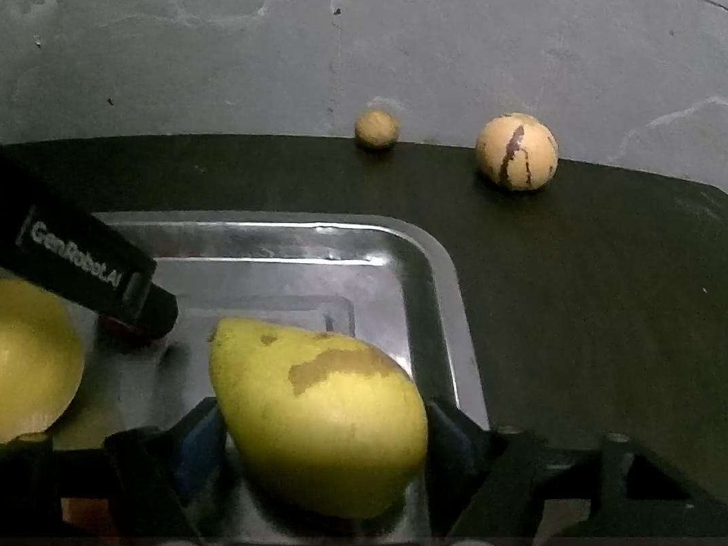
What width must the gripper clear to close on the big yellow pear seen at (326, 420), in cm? 5.4 centimetres
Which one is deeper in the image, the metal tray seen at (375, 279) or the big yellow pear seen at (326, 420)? the metal tray
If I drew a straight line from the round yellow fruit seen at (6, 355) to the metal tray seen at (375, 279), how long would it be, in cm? 15.5 centimetres
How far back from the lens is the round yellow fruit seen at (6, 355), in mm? 137 millimetres
